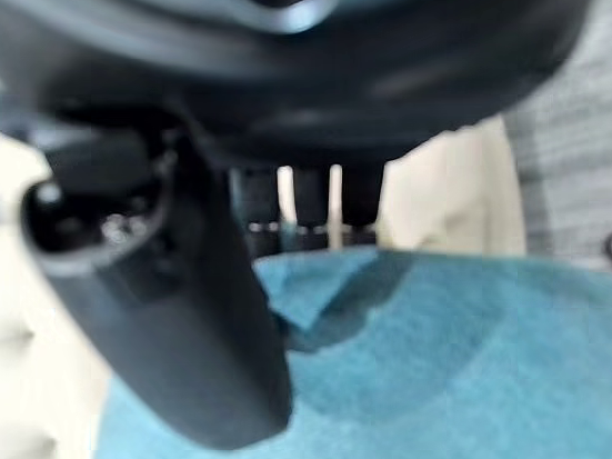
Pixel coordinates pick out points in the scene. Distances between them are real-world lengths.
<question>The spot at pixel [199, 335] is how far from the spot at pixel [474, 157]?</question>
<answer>353 millimeters</answer>
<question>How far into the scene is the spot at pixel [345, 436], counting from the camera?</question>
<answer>142 millimeters</answer>
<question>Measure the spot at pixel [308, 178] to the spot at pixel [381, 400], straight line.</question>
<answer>109 millimeters</answer>
